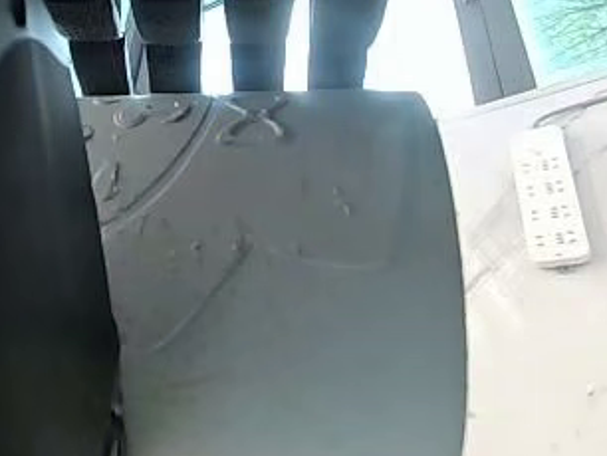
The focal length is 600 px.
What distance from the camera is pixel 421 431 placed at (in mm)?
89

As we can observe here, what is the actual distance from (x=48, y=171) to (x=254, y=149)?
0.129 ft

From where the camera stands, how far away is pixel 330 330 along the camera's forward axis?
0.087m

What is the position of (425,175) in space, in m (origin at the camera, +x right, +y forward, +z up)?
(0.019, 0.096, 0.008)

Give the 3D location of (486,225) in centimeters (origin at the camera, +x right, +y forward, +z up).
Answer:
(27.0, 95.1, 0.8)

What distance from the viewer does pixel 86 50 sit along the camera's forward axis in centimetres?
11.7

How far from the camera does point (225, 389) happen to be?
8.7 centimetres

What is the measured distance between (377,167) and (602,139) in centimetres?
93.9

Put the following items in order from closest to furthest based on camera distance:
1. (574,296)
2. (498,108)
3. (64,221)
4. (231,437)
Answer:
(64,221) < (231,437) < (574,296) < (498,108)

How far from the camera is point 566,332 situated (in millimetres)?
844

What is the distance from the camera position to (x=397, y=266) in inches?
3.53

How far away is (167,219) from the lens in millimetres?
90

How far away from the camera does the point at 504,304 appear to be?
893mm

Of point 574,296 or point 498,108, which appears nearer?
point 574,296

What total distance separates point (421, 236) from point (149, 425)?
47 mm

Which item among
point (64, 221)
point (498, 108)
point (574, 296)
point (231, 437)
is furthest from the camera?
point (498, 108)

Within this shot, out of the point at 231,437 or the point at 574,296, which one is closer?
the point at 231,437

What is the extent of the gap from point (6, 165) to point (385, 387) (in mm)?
59

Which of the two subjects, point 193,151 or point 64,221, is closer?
point 64,221

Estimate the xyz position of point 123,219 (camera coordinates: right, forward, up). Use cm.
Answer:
(-2.8, 9.0, 0.1)

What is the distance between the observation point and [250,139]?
3.74 inches

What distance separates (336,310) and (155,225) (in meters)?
0.029

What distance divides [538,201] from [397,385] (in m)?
0.884
